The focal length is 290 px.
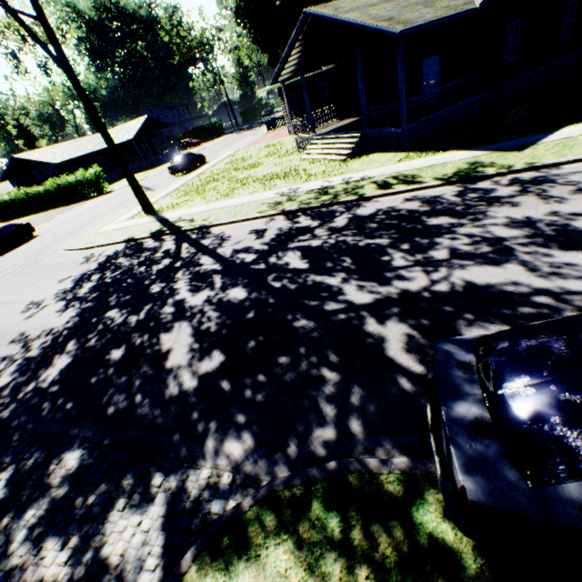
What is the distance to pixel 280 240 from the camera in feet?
31.3

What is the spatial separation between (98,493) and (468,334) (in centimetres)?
597

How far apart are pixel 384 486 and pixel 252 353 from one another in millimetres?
3121

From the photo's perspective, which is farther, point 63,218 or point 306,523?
point 63,218

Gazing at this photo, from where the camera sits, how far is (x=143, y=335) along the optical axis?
7.16 m

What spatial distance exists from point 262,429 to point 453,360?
9.03ft

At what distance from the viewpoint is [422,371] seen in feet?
14.2

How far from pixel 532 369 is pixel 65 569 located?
548cm

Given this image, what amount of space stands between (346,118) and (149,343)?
22.1 m

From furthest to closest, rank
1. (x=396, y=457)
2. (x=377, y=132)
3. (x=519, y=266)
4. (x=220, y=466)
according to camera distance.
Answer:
(x=377, y=132), (x=519, y=266), (x=220, y=466), (x=396, y=457)

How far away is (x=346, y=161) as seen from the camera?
51.2 ft

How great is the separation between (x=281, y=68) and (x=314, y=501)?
21.8 meters

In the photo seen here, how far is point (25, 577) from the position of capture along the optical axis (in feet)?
11.4

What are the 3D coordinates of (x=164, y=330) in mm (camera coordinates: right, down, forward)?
(-3082, 961, 7070)

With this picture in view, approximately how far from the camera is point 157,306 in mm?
8148

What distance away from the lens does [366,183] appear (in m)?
11.5

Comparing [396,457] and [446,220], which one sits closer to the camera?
[396,457]

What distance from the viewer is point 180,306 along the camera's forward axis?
7.83 m

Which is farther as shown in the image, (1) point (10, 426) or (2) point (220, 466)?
(1) point (10, 426)

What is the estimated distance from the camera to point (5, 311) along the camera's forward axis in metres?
11.2

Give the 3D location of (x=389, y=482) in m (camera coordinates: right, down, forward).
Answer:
(1.09, 2.11, 3.21)

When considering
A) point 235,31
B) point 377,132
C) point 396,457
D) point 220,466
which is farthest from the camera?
point 235,31

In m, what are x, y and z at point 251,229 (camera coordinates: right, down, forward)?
(-1.52, -2.35, 11.16)
